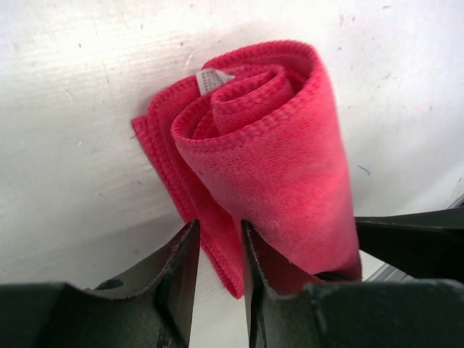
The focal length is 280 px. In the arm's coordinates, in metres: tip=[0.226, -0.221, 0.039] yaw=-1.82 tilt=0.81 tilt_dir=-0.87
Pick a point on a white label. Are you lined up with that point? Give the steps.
White label: pixel (210, 79)
Spot straight below the gripper: (204, 212)
Gap right in the image ≈ -0.002 m
Gap up in the image ≈ 0.073 m
Image right, in the arm's axes = (cos(yaw), sin(yaw)) = (cos(-1.82), sin(-1.82)) = (-0.247, -0.969)
Image up, in the arm's axes = (-sin(yaw), cos(yaw)) = (0.969, -0.247)
Move = gap right × image right + gap up × image up = -0.002 × (-0.247, -0.969) + 0.073 × (0.969, -0.247) = (0.071, -0.016) m
Goal = tip + move = (0.226, -0.221) + (0.071, -0.016) = (0.297, -0.237) m
Distance to move = √(0.071² + (-0.016)²) = 0.073 m
Lined up (within 0.02 m)? 0.073 ≥ 0.02, so no
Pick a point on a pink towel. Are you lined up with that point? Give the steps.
Pink towel: pixel (249, 150)
Spot straight below the gripper: (204, 212)
Gap right in the image ≈ -0.008 m (as if seen from straight overhead; perspective puts the point's pixel right of the landing spot)
Gap up in the image ≈ 0.042 m
Image right, in the arm's axes = (cos(yaw), sin(yaw)) = (cos(-1.82), sin(-1.82)) = (-0.247, -0.969)
Image up, in the arm's axes = (-sin(yaw), cos(yaw)) = (0.969, -0.247)
Move = gap right × image right + gap up × image up = -0.008 × (-0.247, -0.969) + 0.042 × (0.969, -0.247) = (0.043, -0.003) m
Goal = tip + move = (0.226, -0.221) + (0.043, -0.003) = (0.269, -0.224) m
Distance to move = √(0.043² + (-0.003)²) = 0.043 m
Lined up (within 0.02 m)? 0.043 ≥ 0.02, so no
